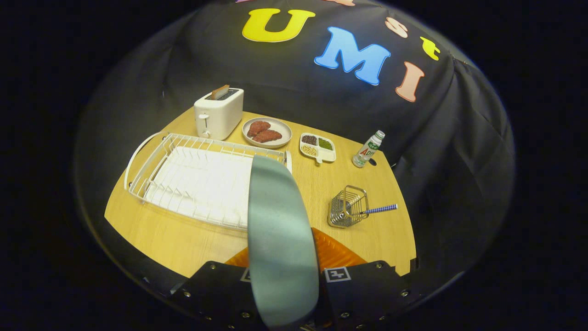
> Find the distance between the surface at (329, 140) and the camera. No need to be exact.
67 centimeters.
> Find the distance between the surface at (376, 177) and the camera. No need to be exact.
61 centimeters.
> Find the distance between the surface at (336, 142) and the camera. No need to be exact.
72 centimeters.
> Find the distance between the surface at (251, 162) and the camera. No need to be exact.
45 centimeters.
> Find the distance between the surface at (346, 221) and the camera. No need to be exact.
36 centimeters.
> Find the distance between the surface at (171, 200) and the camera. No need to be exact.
28 centimeters.
